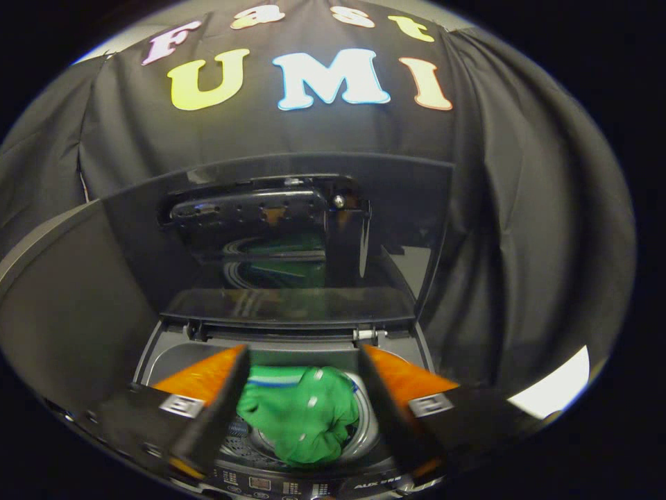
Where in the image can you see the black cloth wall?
[517, 243]

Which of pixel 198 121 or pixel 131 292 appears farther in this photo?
pixel 198 121

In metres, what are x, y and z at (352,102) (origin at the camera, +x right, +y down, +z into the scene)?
(0.078, -0.528, 0.566)

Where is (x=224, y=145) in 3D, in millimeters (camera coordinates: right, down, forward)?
(-343, -401, 612)

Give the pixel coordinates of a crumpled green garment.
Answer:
(303, 415)

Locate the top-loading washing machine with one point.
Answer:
(168, 347)

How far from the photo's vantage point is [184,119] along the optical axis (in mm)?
534

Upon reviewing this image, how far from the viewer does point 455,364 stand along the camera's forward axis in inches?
29.04

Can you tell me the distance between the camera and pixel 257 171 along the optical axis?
0.167 metres

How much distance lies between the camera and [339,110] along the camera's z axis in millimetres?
583

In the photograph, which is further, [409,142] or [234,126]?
[409,142]

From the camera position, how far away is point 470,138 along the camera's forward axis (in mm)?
634

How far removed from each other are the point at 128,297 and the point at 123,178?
74.1 centimetres

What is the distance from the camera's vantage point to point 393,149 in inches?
25.98

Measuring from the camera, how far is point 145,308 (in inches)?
9.32

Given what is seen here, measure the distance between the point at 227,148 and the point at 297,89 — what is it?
0.324 metres

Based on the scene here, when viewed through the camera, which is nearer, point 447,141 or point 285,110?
point 285,110

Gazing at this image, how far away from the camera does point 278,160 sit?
163 mm

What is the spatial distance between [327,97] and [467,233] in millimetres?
803

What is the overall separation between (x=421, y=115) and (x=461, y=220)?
50.4 cm
